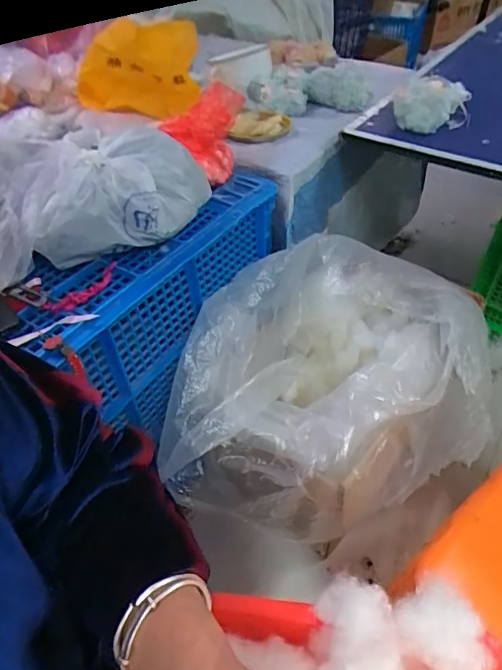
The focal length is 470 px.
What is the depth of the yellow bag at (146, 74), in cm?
79.3
